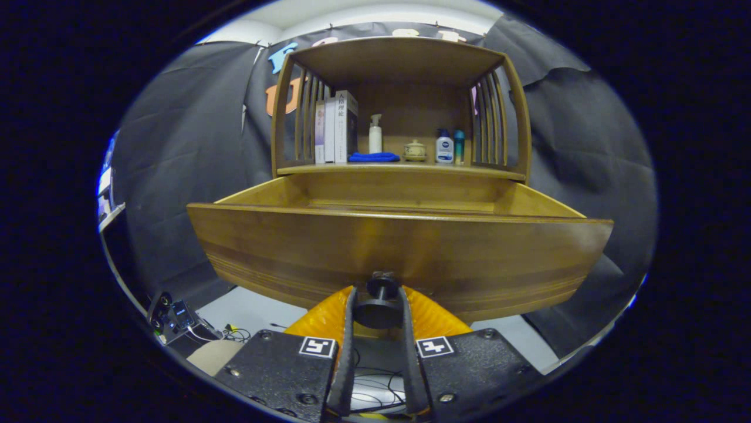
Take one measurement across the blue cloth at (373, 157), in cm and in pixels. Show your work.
Actual span ≈ 15.1 cm
Edges: (349, 157), (399, 157)
Span in pixels = 399 - 349 = 50 px
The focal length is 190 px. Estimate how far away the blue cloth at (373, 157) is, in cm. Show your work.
Depth = focal length * actual span / span in pixels = 190 * 15.1 / 50 = 57.4 cm
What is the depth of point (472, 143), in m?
0.585
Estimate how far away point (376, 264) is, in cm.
13.9
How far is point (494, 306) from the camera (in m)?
0.144
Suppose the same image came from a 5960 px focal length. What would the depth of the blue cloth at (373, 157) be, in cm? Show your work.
Depth = focal length * actual span / span in pixels = 5960 * 15.1 / 50 = 1799.9 cm
